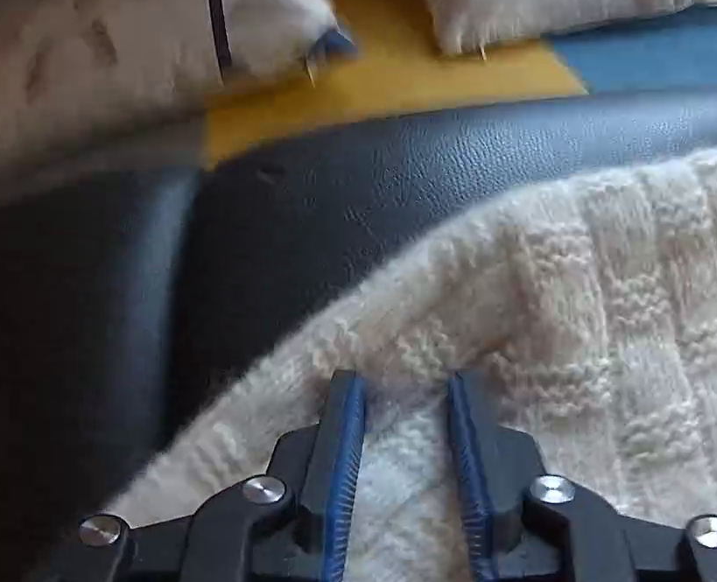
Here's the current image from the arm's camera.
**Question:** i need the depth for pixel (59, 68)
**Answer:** That's 459 mm.

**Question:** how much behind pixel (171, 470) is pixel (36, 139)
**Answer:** Around 350 mm, I think.

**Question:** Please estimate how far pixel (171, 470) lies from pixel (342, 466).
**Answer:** It comes to 56 mm.

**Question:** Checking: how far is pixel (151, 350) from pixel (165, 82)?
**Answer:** Estimated: 397 mm.

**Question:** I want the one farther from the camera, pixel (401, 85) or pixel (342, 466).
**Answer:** I think pixel (401, 85).

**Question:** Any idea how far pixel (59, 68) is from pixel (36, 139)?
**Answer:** ~77 mm

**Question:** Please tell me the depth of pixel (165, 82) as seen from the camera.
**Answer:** About 471 mm.

